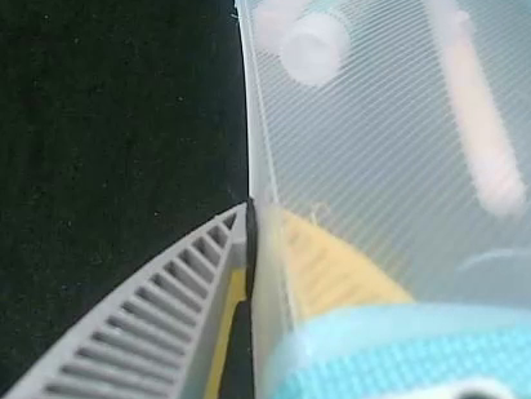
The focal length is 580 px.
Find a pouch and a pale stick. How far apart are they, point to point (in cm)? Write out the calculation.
Pouch: at (433, 174), depth: about 22.2 cm
Pale stick: at (472, 105), depth: about 23.2 cm
Offset in the image plane: about 3.2 cm
Depth offset = 23.2 - 22.2 = 1.0 cm
Straight-line distance = sqrt(offset in the image plane^2 + depth offset^2) = sqrt(3.2^2 + 1.0^2) = 3.4 cm
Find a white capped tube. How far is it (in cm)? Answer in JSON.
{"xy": [315, 45], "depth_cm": 23.8}
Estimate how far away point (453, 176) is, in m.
0.222
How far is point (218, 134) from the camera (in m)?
0.237
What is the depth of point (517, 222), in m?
0.217
